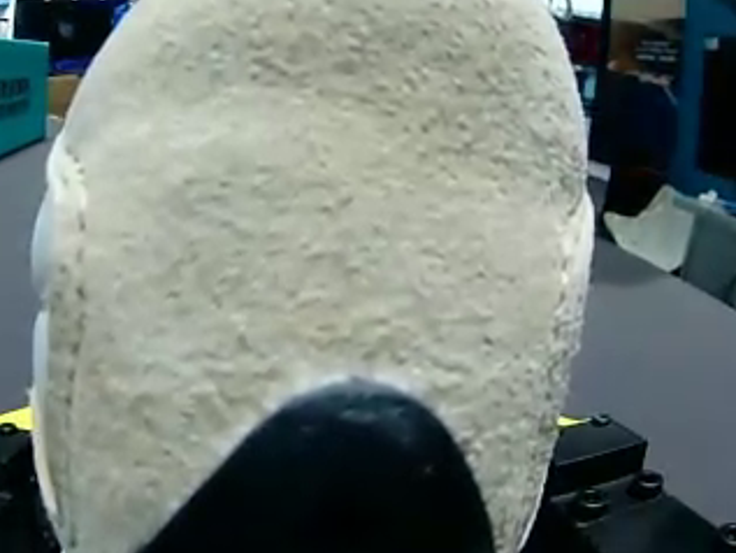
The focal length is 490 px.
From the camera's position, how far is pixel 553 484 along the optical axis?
0.241 ft

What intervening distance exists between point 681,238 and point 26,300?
2.089 meters

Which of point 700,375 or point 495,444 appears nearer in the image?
point 495,444

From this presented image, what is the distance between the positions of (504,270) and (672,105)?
3.640 meters

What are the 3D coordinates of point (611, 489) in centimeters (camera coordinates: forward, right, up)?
(7.2, 4.3, -3.7)

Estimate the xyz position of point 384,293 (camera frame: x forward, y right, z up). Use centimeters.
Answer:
(5.2, 0.2, -0.2)

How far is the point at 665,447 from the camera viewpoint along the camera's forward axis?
0.503 feet

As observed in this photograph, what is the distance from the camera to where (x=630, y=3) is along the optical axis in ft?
9.122

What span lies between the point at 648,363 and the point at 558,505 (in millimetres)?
181

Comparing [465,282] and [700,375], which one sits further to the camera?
[700,375]

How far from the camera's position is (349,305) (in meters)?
0.052

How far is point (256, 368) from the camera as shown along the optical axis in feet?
0.162

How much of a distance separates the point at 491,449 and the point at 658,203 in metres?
2.350

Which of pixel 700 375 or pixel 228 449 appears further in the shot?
pixel 700 375

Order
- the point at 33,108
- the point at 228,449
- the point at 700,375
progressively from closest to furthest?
the point at 228,449
the point at 700,375
the point at 33,108

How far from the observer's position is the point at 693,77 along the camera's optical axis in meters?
1.915

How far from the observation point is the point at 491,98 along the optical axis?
54mm

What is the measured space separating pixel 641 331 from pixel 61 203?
0.280 m

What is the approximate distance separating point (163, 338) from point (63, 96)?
3.287m

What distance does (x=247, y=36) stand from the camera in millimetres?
49

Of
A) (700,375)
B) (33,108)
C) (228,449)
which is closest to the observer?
(228,449)

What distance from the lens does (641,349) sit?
0.227m

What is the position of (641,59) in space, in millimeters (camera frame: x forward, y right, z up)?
(2905, 2043, 1472)
